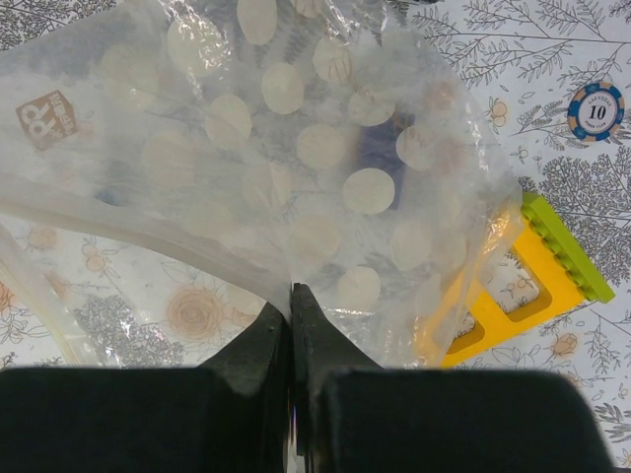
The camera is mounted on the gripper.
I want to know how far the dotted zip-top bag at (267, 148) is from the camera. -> 288 mm
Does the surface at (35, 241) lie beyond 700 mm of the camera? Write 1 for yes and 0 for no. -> 0
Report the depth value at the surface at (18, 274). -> 288 mm
